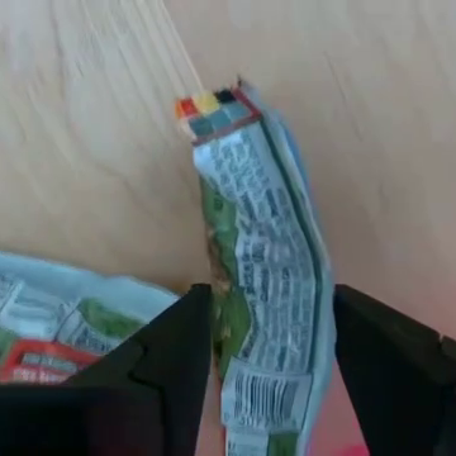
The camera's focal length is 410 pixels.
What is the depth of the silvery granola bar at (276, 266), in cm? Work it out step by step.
True span ≈ 2.6 cm
Endpoints: (222, 274), (327, 260)
Apparent span = √((327 - 222)² + (274 - 260)²) = 106 px
Depth = focal length · true span / apparent span = 410 · 2.6 / 106 = 10.1 cm
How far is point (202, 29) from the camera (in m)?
0.120
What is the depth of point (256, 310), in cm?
10.3
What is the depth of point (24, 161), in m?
0.125
